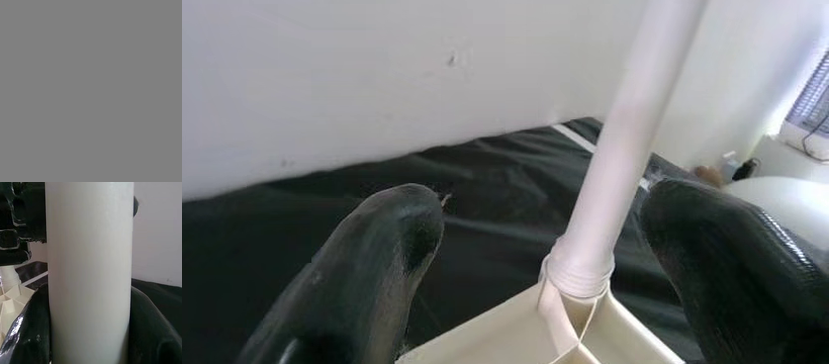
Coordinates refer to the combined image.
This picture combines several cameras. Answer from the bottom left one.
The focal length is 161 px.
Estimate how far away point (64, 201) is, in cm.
5.6
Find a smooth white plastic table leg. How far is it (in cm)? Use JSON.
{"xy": [88, 276], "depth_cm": 5.7}
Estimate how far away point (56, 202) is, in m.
0.058
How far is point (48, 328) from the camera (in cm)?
6.5
